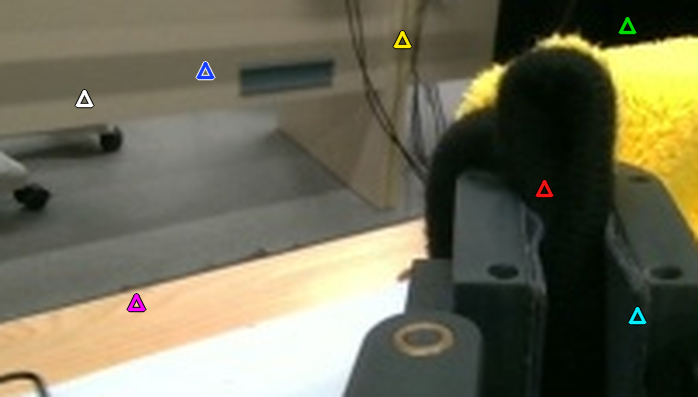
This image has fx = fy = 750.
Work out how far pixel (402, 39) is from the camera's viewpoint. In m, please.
1.7

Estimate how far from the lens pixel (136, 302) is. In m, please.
0.5

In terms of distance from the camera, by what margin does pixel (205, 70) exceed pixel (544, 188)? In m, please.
1.4

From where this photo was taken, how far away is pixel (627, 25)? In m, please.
1.5

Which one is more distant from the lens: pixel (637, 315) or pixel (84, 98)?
pixel (84, 98)

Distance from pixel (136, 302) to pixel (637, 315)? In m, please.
0.5

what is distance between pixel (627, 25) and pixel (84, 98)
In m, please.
1.1

